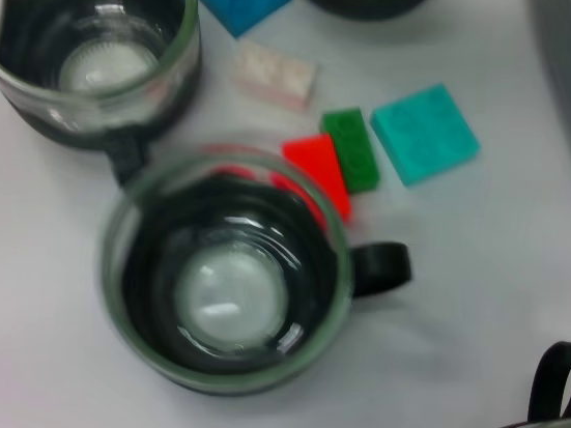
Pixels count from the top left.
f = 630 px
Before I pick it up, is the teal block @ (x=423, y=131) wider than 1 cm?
yep
